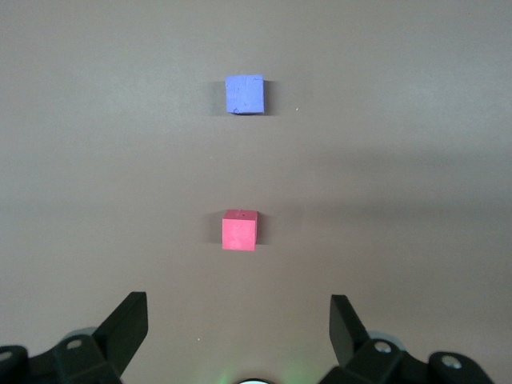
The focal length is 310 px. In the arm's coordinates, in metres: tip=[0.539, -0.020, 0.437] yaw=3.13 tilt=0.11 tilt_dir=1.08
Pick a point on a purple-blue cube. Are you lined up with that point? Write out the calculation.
Purple-blue cube: at (245, 94)
Going straight down, the gripper lands at: (265, 185)
Offset right in the image: about -0.029 m
Offset up in the image: about 0.159 m
Image right, in the arm's axes = (cos(yaw), sin(yaw)) = (cos(3.13), sin(3.13)) = (-1.000, 0.012)
Image up, in the arm's axes = (-sin(yaw), cos(yaw)) = (-0.012, -1.000)
Move = offset right * image right + offset up * image up = -0.029 * (-1.000, 0.012) + 0.159 * (-0.012, -1.000) = (0.027, -0.159) m
New position = tip + move = (0.539, -0.020) + (0.027, -0.159) = (0.566, -0.179) m
Distance to move = sqrt(0.027^2 + (-0.159)^2) = 0.161 m
Lined up (within 0.02 m)? 0.161 >= 0.02, so no
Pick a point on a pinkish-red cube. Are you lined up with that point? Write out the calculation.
Pinkish-red cube: at (239, 230)
Going straight down, the gripper lands at: (265, 185)
Offset right in the image: about -0.046 m
Offset up in the image: about -0.076 m
Image right, in the arm's axes = (cos(yaw), sin(yaw)) = (cos(3.13), sin(3.13)) = (-1.000, 0.012)
Image up, in the arm's axes = (-sin(yaw), cos(yaw)) = (-0.012, -1.000)
Move = offset right * image right + offset up * image up = -0.046 * (-1.000, 0.012) + (-0.076) * (-0.012, -1.000) = (0.047, 0.075) m
New position = tip + move = (0.539, -0.020) + (0.047, 0.075) = (0.586, 0.055) m
Distance to move = sqrt(0.047^2 + 0.075^2) = 0.089 m
Lined up (within 0.02 m)? 0.089 >= 0.02, so no
